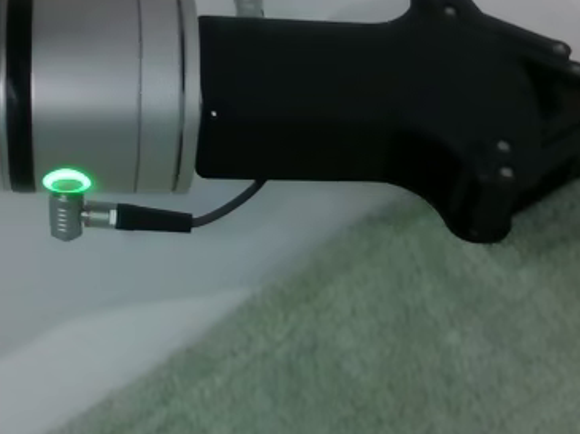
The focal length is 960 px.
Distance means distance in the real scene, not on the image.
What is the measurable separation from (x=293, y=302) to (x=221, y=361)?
2.9 cm

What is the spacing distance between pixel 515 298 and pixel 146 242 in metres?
0.129

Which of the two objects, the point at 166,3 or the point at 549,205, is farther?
the point at 549,205

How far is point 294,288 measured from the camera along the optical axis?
0.306 meters

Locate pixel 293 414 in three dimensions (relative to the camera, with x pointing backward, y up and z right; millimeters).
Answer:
(-285, -59, 1)

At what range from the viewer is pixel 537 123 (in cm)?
27.5

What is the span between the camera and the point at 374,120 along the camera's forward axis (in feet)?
0.864

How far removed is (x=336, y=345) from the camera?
29.3 cm

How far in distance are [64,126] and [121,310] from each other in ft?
0.326

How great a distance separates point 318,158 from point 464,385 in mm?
77

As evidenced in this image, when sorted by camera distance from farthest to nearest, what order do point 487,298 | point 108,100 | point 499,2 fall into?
point 499,2 → point 487,298 → point 108,100

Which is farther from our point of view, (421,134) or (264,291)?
(264,291)

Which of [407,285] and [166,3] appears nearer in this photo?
[166,3]

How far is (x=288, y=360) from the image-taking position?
11.60 inches

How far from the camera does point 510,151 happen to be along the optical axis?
10.42 inches

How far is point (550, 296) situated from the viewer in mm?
284

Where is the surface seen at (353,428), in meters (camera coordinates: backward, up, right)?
(-0.278, -0.061, 0.018)

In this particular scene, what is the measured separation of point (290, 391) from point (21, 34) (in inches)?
5.08

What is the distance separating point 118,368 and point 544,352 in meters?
0.135

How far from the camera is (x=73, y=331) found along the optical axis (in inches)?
12.85

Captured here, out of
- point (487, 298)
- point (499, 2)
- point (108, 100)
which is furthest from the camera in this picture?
point (499, 2)

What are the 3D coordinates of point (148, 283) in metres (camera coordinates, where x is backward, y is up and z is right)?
(-0.329, -0.023, -0.049)

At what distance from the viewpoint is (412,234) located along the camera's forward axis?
306mm
